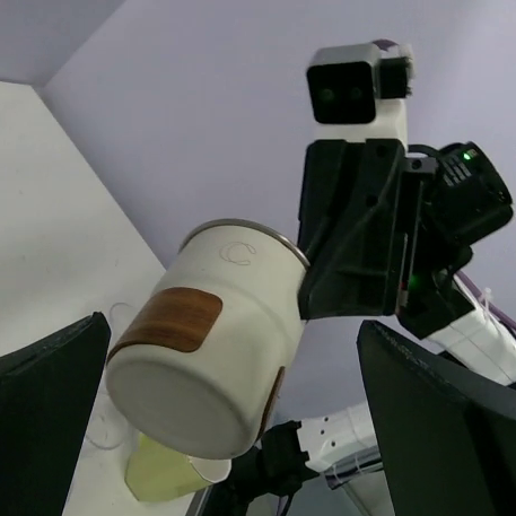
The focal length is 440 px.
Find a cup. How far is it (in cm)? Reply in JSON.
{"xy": [199, 364], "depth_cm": 15.4}
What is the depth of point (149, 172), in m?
0.870
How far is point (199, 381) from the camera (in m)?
0.153
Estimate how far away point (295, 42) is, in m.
0.746
